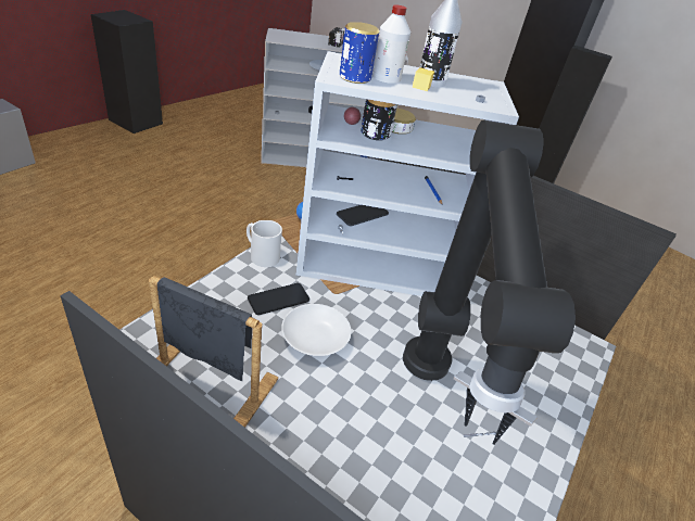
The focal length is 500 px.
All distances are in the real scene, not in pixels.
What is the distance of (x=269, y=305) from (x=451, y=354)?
481 millimetres

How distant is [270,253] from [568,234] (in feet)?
3.252

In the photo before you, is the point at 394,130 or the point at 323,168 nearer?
the point at 394,130

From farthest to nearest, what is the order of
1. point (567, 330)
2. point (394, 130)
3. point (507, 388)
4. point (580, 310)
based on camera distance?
point (580, 310) > point (394, 130) > point (507, 388) > point (567, 330)

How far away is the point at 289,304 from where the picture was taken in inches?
52.33

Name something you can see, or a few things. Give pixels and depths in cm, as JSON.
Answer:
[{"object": "phone", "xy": [361, 214], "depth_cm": 142.8}, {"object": "mug", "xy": [265, 246], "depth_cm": 139.5}, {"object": "bottle", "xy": [392, 47], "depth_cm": 109.0}, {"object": "jar", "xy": [378, 119], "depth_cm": 117.2}]

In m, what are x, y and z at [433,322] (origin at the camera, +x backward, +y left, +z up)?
(-1.103, -0.190, -0.137)

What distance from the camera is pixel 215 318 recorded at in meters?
0.957

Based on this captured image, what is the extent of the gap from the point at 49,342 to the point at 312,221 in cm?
138.3

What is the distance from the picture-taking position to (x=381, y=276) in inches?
57.23

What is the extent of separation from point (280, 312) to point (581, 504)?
1.382 m

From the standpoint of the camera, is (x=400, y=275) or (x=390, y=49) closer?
(x=390, y=49)

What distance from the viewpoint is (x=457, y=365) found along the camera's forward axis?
1.259 meters

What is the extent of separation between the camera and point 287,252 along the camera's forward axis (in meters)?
1.509

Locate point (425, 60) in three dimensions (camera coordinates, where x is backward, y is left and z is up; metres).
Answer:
(-1.139, -0.177, 0.456)

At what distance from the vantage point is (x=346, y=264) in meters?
1.473

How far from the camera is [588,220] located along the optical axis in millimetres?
1615

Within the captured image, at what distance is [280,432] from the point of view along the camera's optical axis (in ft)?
3.439
